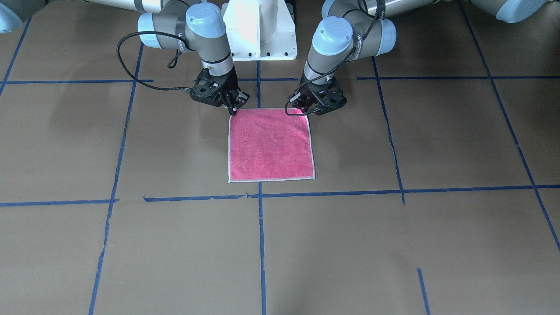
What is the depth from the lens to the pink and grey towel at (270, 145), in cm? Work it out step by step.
Actual size ~ 24.8 cm
Edge pixels: (228, 145), (312, 145)
Apparent size = 312 - 228 = 84 px
Focal length ~ 300 px
Depth = focal length * actual size / apparent size = 300 * 24.8 / 84 = 88.6 cm
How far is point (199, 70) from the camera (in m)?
1.006
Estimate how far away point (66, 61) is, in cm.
99.1
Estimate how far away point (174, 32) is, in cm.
65.5
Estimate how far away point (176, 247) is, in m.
0.772
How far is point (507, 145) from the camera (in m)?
0.932
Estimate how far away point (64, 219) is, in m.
0.786
